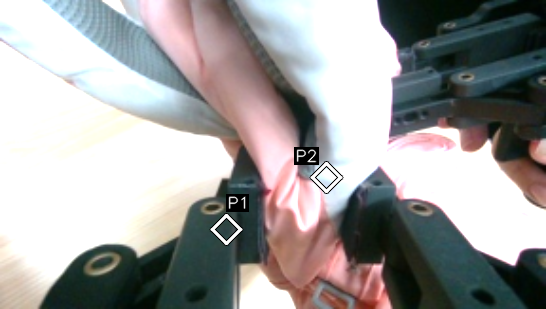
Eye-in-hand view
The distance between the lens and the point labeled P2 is eight centimetres.
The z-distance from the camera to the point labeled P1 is seven centimetres.
